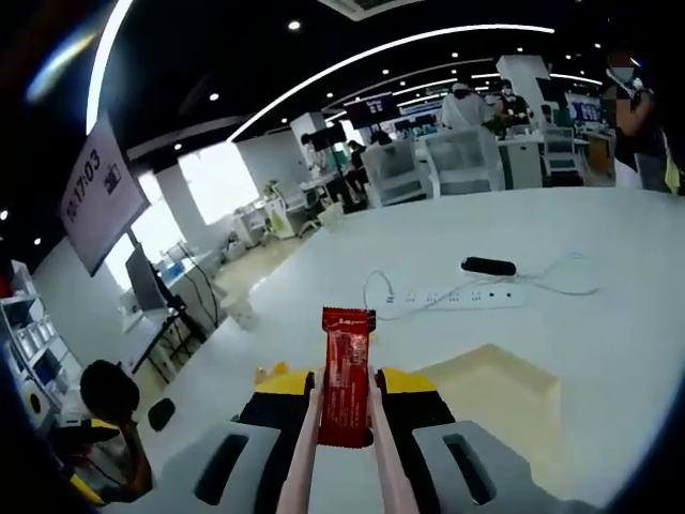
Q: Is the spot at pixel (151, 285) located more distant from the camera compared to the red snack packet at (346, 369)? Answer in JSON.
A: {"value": true}
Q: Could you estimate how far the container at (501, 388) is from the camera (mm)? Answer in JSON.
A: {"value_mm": 199}
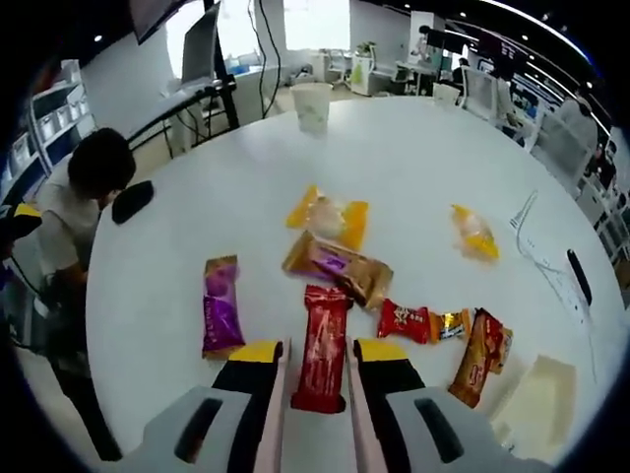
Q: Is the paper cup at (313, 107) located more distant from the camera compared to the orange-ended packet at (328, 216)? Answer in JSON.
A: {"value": true}
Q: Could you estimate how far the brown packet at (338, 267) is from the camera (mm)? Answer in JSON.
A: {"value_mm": 161}
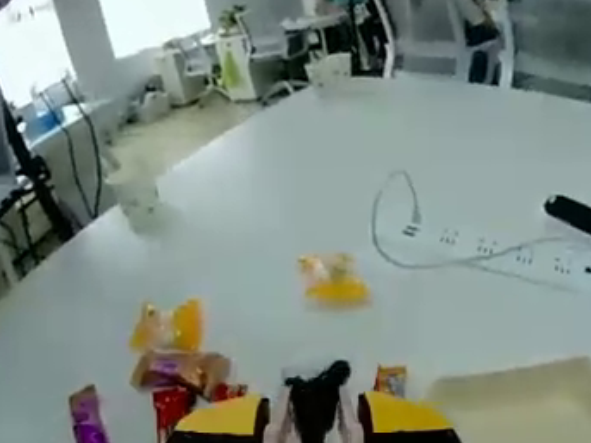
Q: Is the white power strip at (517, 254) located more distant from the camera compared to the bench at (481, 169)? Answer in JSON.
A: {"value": false}
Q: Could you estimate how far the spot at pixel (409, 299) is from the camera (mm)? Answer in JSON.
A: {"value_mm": 309}
